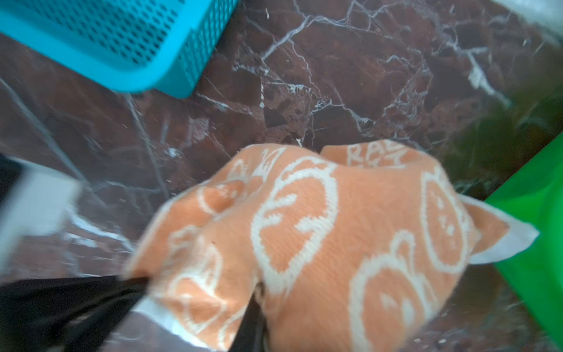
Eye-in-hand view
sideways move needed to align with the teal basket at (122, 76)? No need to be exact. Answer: Left by 10 cm.
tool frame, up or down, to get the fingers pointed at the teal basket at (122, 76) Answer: Up.
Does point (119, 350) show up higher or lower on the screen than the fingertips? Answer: Lower.
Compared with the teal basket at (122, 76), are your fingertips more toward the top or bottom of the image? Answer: Bottom.
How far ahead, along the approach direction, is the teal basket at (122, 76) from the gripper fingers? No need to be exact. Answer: 9 cm.
